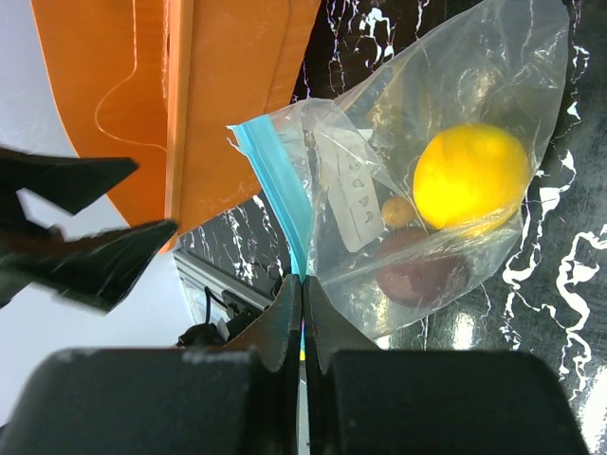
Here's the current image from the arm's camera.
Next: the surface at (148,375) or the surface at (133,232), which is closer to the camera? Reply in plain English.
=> The nearer one is the surface at (148,375).
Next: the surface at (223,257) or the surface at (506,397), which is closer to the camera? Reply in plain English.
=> The nearer one is the surface at (506,397).
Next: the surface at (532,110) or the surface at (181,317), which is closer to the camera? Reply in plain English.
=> The nearer one is the surface at (532,110).
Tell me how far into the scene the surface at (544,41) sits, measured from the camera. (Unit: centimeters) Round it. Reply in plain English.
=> Somewhere near 23 cm.
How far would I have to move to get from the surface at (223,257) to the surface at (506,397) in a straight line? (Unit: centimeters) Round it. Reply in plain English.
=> It comes to 69 cm.
